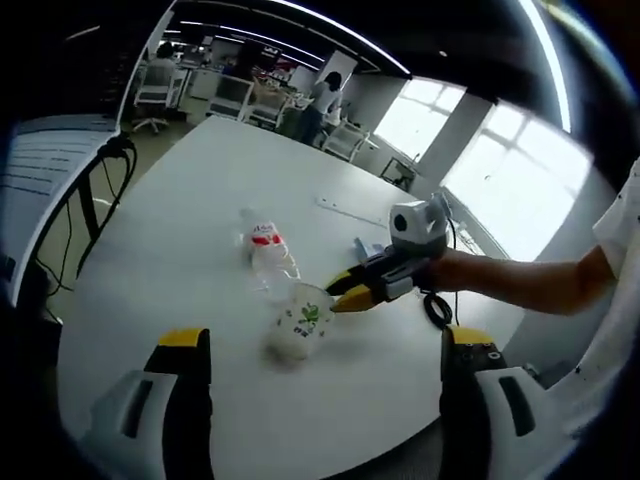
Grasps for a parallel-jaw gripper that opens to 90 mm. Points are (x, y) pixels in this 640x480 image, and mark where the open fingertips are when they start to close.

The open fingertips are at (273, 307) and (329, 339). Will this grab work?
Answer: Yes

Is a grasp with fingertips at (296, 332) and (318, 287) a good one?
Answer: No

